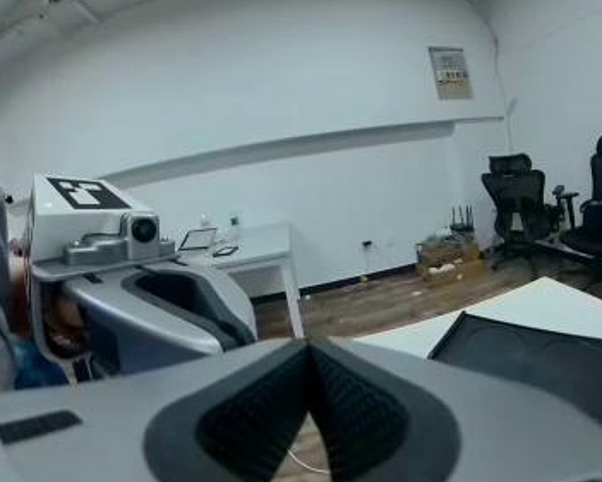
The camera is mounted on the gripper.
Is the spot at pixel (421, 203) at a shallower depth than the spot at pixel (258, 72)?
no
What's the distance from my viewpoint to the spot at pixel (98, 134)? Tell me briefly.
Approximately 5.7 ft.
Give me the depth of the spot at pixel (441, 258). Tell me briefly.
It's roughly 6.7 ft from the lens.
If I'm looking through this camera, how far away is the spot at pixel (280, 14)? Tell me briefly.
5.3 ft from the camera.
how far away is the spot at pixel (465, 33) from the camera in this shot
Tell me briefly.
Around 5.7 ft.
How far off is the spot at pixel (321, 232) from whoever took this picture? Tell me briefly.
Depth: 7.1 ft.
